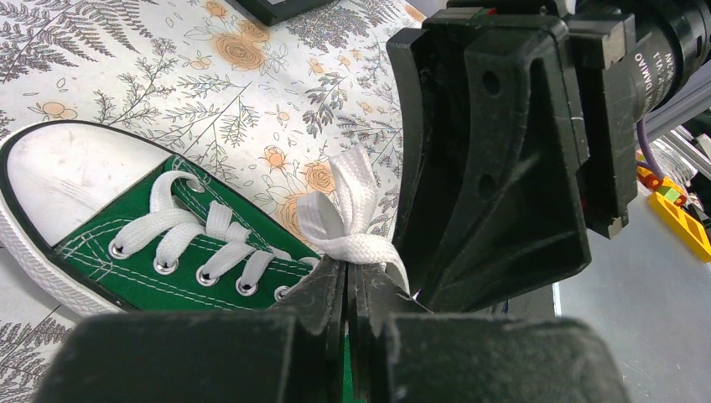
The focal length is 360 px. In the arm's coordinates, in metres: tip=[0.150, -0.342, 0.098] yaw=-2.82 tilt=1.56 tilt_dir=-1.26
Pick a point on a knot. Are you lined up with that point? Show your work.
Knot: at (334, 231)
Going straight down, the gripper lands at: (352, 250)
Error right in the picture ≈ -0.019 m
Error up in the picture ≈ -0.009 m (measured parallel to the ground, though from here the point appears above the landing spot)
Picture right, in the arm's axes = (cos(yaw), sin(yaw)) = (cos(-2.82), sin(-2.82)) = (-0.949, -0.316)
Picture up, in the arm's axes = (-sin(yaw), cos(yaw)) = (0.316, -0.949)
Move = error right × picture right + error up × picture up = -0.019 × (-0.949, -0.316) + (-0.009) × (0.316, -0.949) = (0.015, 0.015) m
Goal = tip + move = (0.150, -0.342) + (0.015, 0.015) = (0.165, -0.327) m
Length of the move = √(0.015² + 0.015²) = 0.021 m
Lined up (within 0.02 m)? 0.021 ≥ 0.02, so no
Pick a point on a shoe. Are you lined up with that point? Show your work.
Shoe: at (132, 235)
Going straight down, the gripper lands at: (352, 250)
Error right in the picture ≈ -0.083 m
Error up in the picture ≈ 0.003 m
Picture right, in the arm's axes = (cos(yaw), sin(yaw)) = (cos(-2.82), sin(-2.82)) = (-0.949, -0.316)
Picture up, in the arm's axes = (-sin(yaw), cos(yaw)) = (0.316, -0.949)
Move = error right × picture right + error up × picture up = -0.083 × (-0.949, -0.316) + 0.003 × (0.316, -0.949) = (0.080, 0.023) m
Goal = tip + move = (0.150, -0.342) + (0.080, 0.023) = (0.230, -0.319) m
Length of the move = √(0.080² + 0.023²) = 0.083 m
Lined up (within 0.02 m)? 0.083 ≥ 0.02, so no
